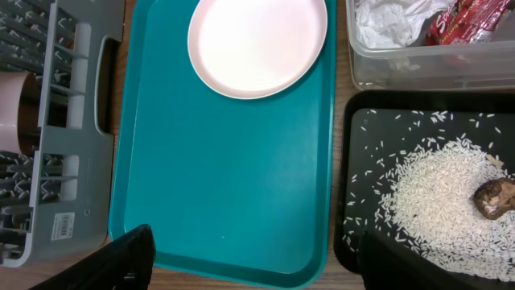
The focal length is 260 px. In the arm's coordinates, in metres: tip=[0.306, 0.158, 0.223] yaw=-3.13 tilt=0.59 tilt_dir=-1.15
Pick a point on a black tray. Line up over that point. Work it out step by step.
Black tray: pixel (467, 104)
Where the gripper would land: (304, 192)
Offset right in the image ≈ 0.170 m
Offset up in the image ≈ 0.096 m
Image right, in the arm's axes = (cos(yaw), sin(yaw)) = (cos(-3.13), sin(-3.13)) = (-1.000, -0.012)
Image up, in the arm's axes = (-sin(yaw), cos(yaw)) = (0.012, -1.000)
Move = offset right × image right + offset up × image up = 0.170 × (-1.000, -0.012) + 0.096 × (0.012, -1.000) = (-0.169, -0.098) m
Goal = tip + move = (0.306, 0.158) + (-0.169, -0.098) = (0.137, 0.060) m
Distance to move = √((-0.169)² + (-0.098)²) = 0.195 m
Already lined up (within 0.02 m)? 0.195 ≥ 0.02, so no
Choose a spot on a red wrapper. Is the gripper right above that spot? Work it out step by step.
Red wrapper: pixel (463, 25)
Where the gripper would land: (304, 192)
Offset right in the image ≈ 0.170 m
Offset up in the image ≈ 0.181 m
Image right, in the arm's axes = (cos(yaw), sin(yaw)) = (cos(-3.13), sin(-3.13)) = (-1.000, -0.012)
Image up, in the arm's axes = (-sin(yaw), cos(yaw)) = (0.012, -1.000)
Move = offset right × image right + offset up × image up = 0.170 × (-1.000, -0.012) + 0.181 × (0.012, -1.000) = (-0.168, -0.183) m
Goal = tip + move = (0.306, 0.158) + (-0.168, -0.183) = (0.138, -0.025) m
Distance to move = √((-0.168)² + (-0.183)²) = 0.248 m
Lined up (within 0.02 m)? 0.248 ≥ 0.02, so no
